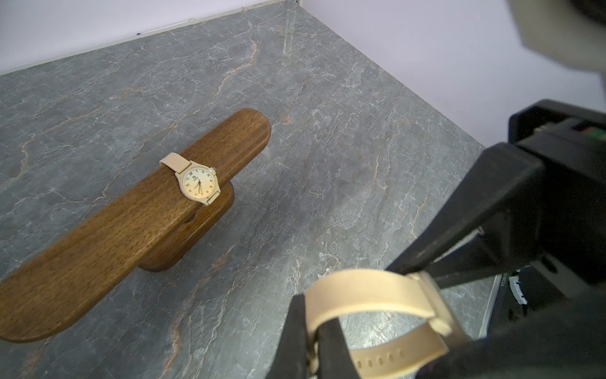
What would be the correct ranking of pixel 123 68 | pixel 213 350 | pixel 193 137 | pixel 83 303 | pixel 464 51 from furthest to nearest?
1. pixel 464 51
2. pixel 123 68
3. pixel 193 137
4. pixel 213 350
5. pixel 83 303

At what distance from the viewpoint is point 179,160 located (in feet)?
0.647

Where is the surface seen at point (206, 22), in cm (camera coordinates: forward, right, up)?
(46.0, -21.4, 33.2)

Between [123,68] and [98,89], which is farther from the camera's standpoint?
[123,68]

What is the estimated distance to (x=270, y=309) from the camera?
240mm

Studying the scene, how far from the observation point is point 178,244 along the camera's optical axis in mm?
232

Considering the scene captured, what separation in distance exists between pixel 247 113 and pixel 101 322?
0.247 m

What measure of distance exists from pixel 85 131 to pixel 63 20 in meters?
0.201

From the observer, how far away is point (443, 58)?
46.2 cm

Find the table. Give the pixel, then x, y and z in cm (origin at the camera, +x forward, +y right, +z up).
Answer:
[328, 147], at (36.8, 3.9, 6.4)

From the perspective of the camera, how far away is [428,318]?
0.075m

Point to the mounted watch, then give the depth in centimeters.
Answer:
(197, 183), 19.7 centimeters

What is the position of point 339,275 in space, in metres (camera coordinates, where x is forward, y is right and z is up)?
(0.079, 0.012, -0.031)

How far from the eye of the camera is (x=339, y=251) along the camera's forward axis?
0.945 feet

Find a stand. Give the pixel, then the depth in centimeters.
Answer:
(98, 249), 16.2 centimeters

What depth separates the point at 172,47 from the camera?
40.1cm

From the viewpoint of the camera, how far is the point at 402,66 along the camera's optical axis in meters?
0.512

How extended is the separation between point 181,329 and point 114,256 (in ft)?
0.335

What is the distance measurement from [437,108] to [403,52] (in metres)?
0.147
